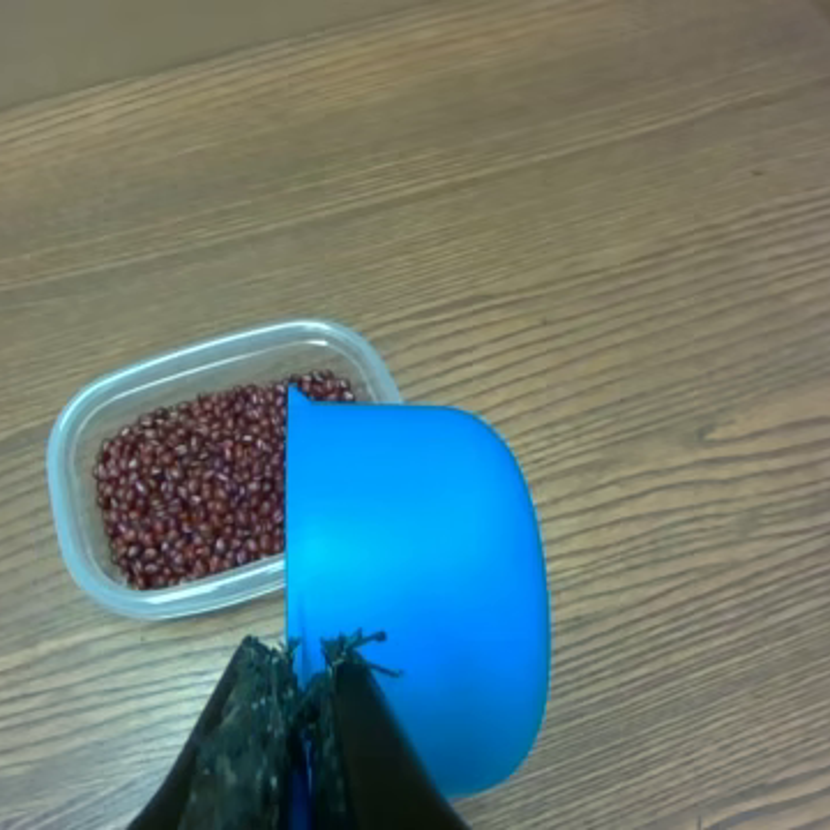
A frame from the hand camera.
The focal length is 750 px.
### Is the bowl at column 266, row 353 left or right of the gripper, and by how much?
Left by 1.1 inches

### What's the camera's distance to the bowl at column 266, row 353?
14.3 inches

